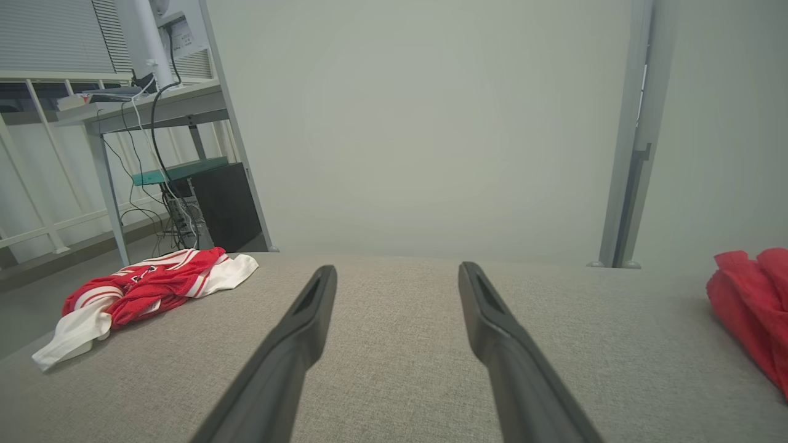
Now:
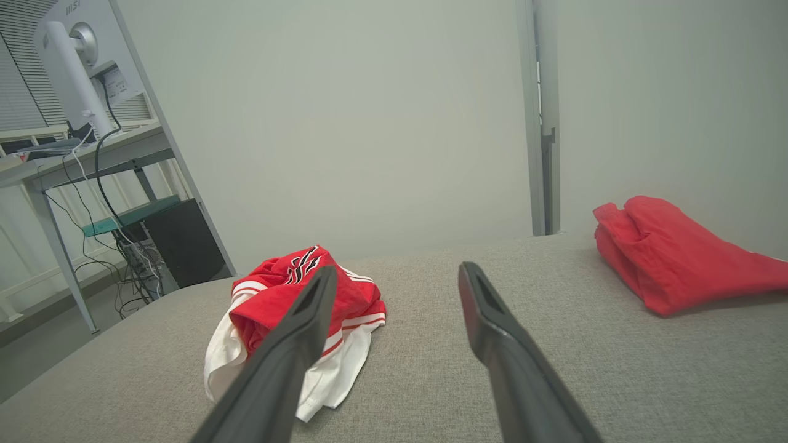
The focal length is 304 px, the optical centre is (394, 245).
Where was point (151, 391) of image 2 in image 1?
[167, 372]
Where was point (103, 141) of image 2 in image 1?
[162, 93]
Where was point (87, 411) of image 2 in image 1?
[98, 380]
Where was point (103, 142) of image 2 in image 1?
[161, 93]
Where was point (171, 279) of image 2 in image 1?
[208, 238]
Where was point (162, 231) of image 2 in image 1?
[206, 190]
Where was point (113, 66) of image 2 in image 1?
[181, 18]
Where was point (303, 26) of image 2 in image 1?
out of view
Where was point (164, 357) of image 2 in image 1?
[187, 334]
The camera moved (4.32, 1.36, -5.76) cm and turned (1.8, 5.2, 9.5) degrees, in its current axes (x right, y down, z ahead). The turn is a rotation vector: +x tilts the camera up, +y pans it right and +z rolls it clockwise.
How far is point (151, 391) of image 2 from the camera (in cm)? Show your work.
Same point in image 1: (167, 372)
Lens distortion: small
Corrected for the turn = (167, 372) rotated by (-1.8, -5.2, -9.5) degrees = (145, 435)
Disparity in y = 435 - 391 = 44 px
Pixels from centre = 435 - 245 = 190 px
Depth = (focal length · move down - pixels from centre · move ahead) / disparity = (304 · 1.36 - 190 · (-5.76)) / 44 = (413.44 - (-1094.4)) / 44 = 1507.84 / 44 = 34.3 cm
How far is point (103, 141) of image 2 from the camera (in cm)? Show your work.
Same point in image 1: (162, 93)
Lens distortion: too large to triangulate
Estimated depth ≈ 94.4 cm
